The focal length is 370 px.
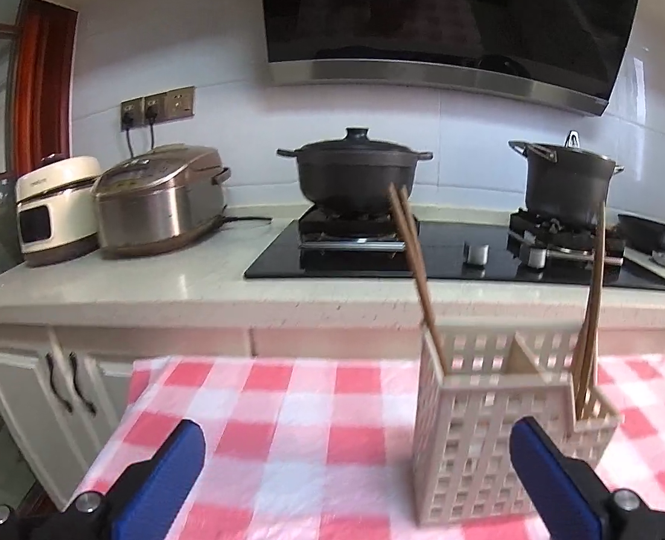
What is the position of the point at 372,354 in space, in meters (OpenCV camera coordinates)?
(0.052, 0.110, 0.478)

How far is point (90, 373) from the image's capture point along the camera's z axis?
53.5 cm

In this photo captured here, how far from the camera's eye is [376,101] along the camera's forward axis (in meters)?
0.918

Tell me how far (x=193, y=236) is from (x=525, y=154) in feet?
2.341

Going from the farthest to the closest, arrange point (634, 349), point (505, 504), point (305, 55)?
point (305, 55), point (634, 349), point (505, 504)

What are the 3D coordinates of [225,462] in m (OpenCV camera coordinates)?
(-0.104, 0.178, 0.309)

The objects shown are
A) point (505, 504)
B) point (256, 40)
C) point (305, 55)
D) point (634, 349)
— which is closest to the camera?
point (505, 504)

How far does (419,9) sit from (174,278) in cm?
75.0

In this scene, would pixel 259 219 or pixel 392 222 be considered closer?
pixel 392 222

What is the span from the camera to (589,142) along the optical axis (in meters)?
0.891

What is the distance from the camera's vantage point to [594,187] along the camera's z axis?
597 mm

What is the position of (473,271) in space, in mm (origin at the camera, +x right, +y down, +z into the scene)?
(208, -1, 527)

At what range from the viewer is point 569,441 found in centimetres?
19.3

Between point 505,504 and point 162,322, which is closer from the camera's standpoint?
point 505,504

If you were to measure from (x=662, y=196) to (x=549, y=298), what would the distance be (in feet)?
3.331

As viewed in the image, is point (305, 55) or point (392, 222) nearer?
point (392, 222)

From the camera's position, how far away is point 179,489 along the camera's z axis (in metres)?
0.086

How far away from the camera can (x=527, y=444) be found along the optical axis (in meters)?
0.089

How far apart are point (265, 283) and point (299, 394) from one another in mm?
160

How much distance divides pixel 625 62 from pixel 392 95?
81.4 cm

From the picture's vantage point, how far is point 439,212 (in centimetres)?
98.2

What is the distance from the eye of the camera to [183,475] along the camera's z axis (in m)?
0.090

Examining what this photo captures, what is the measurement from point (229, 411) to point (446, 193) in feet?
2.694
